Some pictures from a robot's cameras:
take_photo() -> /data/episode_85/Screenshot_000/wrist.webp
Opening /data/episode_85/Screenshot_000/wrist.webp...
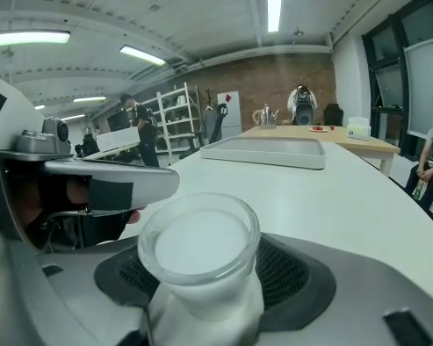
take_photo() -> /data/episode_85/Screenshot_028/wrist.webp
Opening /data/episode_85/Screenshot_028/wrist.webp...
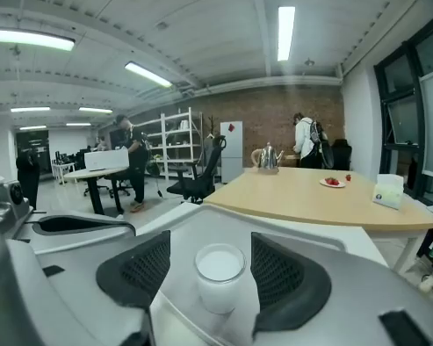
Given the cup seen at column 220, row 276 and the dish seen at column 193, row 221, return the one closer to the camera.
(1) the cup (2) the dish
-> (1) the cup
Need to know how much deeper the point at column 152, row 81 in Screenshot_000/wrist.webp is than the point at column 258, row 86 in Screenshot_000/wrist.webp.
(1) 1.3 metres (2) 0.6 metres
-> (2) 0.6 metres
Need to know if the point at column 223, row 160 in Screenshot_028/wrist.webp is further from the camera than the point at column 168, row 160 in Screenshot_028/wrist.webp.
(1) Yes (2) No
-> (2) No
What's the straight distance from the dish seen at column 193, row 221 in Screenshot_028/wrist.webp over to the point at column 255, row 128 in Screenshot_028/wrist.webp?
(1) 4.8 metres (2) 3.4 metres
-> (2) 3.4 metres
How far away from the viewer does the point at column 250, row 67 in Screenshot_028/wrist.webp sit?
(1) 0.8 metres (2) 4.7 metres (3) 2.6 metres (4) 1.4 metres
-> (3) 2.6 metres
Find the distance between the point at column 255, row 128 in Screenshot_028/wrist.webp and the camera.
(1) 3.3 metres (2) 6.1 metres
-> (1) 3.3 metres
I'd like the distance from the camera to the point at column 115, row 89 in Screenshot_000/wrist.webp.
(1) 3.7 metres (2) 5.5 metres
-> (1) 3.7 metres
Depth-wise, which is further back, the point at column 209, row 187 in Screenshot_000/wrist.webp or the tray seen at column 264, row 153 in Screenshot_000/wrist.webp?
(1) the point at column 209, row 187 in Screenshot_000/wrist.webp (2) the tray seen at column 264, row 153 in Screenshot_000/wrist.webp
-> (2) the tray seen at column 264, row 153 in Screenshot_000/wrist.webp
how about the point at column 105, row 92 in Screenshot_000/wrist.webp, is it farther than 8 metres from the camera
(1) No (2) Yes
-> (1) No
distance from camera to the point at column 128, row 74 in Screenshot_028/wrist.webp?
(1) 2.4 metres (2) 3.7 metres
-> (1) 2.4 metres
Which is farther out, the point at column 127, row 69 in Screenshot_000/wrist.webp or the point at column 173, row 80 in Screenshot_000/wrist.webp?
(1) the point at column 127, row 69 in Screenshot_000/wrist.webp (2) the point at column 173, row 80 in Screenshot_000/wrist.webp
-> (2) the point at column 173, row 80 in Screenshot_000/wrist.webp
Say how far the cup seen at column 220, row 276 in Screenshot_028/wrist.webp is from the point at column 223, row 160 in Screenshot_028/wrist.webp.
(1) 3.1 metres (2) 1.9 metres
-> (1) 3.1 metres
